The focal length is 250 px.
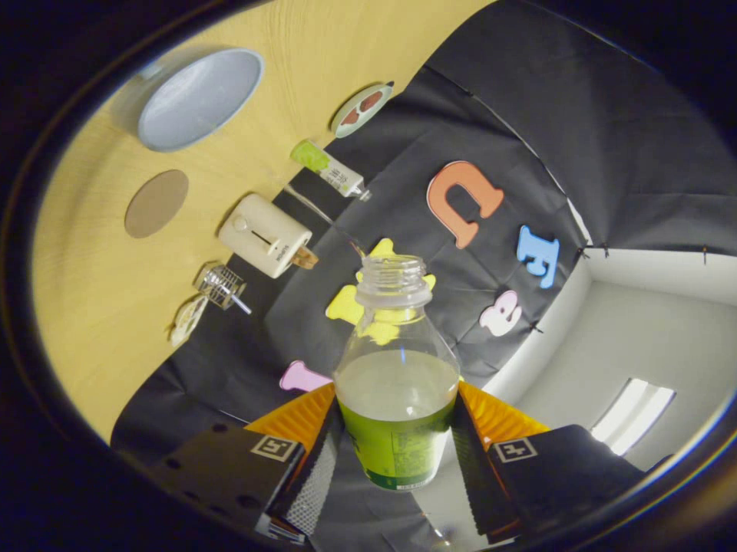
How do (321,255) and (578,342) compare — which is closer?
(321,255)

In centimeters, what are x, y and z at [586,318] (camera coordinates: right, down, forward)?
(124.3, 28.1, 99.1)

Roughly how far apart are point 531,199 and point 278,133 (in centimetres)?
100.1

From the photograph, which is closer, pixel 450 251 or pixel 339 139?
pixel 339 139

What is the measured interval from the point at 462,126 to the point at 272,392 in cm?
136.1

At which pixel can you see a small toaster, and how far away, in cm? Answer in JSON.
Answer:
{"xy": [266, 234], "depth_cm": 42.5}

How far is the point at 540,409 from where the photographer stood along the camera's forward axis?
2.818 ft

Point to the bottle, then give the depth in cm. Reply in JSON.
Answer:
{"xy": [397, 376], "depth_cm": 8.3}

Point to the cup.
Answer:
(199,98)

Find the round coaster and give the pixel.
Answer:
(156,203)

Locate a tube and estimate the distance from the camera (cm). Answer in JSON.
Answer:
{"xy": [328, 168], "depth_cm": 45.7}

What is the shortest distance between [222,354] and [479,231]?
1.093m

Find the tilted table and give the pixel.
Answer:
(95, 307)

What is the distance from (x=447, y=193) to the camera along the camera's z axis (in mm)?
772

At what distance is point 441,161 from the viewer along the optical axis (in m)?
0.723

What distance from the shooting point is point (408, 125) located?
2.148 feet

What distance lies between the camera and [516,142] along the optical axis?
2.418ft

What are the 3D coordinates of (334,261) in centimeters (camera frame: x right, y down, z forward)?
(-10.6, -5.3, 76.1)

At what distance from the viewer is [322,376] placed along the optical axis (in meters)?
0.867

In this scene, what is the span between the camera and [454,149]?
715 mm

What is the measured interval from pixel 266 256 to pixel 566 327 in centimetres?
155.9

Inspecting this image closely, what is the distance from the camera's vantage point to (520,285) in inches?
38.29

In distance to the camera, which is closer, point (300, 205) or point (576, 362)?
point (300, 205)
